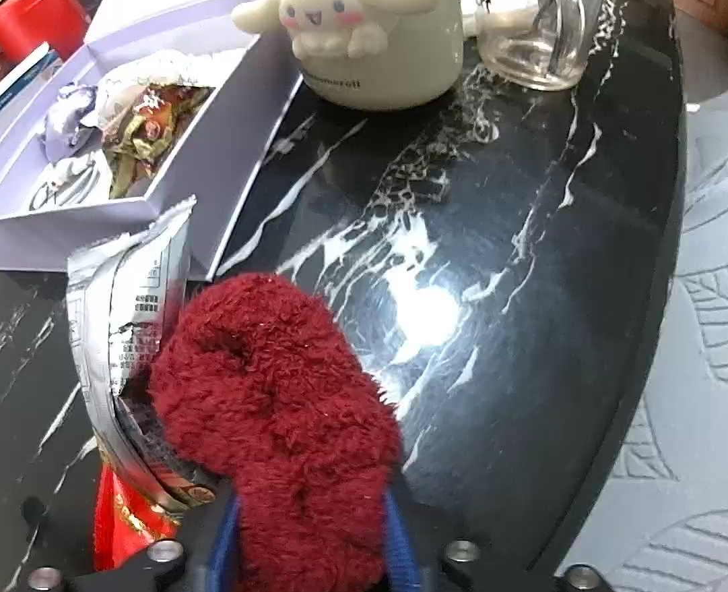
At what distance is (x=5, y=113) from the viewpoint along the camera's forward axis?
0.26 metres

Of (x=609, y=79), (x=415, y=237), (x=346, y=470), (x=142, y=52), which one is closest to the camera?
(x=346, y=470)

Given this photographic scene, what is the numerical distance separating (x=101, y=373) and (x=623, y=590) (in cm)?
24.6

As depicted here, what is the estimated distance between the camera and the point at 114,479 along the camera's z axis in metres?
0.11

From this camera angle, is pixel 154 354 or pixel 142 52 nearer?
pixel 154 354

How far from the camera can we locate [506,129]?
209 millimetres

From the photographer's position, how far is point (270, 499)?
9.2 cm

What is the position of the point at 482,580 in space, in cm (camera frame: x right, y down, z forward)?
(2.4, 5.2, 6.3)

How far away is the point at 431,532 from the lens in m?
0.08

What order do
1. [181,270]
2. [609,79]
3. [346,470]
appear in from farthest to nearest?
[609,79], [181,270], [346,470]

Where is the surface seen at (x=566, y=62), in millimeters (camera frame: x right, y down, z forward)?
(123, -143, 199)

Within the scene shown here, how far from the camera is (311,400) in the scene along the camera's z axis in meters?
0.11

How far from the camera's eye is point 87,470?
145 mm

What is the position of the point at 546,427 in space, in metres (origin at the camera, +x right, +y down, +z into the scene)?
(0.069, 0.045, 0.137)

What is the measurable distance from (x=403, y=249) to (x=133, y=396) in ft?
0.40

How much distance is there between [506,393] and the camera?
0.475 feet

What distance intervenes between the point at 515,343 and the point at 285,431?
96 millimetres

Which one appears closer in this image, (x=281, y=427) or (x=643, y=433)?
(x=281, y=427)

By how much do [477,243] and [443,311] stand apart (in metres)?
0.04

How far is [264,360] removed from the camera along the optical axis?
0.11 meters

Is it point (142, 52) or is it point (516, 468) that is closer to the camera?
point (516, 468)

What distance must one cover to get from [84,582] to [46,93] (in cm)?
37.2

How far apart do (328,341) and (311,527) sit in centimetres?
5.2
